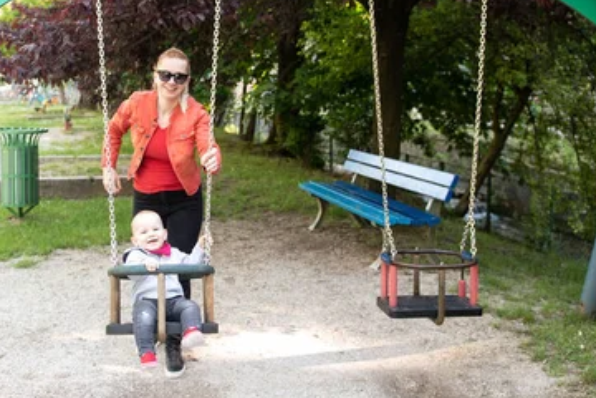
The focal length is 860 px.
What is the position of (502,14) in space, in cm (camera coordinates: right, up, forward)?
(184, 167, 797)

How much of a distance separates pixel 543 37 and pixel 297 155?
672 cm

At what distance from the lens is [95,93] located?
1107cm

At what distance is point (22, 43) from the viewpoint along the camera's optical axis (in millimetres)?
7993

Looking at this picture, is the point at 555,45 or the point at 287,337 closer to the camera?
the point at 287,337

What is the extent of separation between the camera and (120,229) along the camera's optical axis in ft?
29.9

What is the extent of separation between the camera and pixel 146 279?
4.56 meters

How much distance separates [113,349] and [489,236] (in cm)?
647

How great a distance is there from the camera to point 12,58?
783 cm

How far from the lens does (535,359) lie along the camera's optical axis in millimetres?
5699

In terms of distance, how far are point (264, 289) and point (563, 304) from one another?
2.39 metres

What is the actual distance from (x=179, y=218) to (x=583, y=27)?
228 inches

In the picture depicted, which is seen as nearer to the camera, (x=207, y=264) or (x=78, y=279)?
(x=207, y=264)

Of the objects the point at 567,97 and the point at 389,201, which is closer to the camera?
the point at 389,201

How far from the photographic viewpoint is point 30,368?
5193 millimetres

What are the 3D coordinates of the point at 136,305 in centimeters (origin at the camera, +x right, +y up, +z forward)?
(-85, -56, 449)

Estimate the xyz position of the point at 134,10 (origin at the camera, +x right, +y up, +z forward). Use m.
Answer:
(-1.37, 1.58, 7.16)

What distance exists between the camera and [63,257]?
812 cm

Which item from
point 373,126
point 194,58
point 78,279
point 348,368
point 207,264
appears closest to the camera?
point 207,264

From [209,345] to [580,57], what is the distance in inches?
246

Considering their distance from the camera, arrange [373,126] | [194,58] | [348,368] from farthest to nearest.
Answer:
1. [373,126]
2. [194,58]
3. [348,368]

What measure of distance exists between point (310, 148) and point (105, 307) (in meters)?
9.07

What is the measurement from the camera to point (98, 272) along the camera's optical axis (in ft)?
25.0
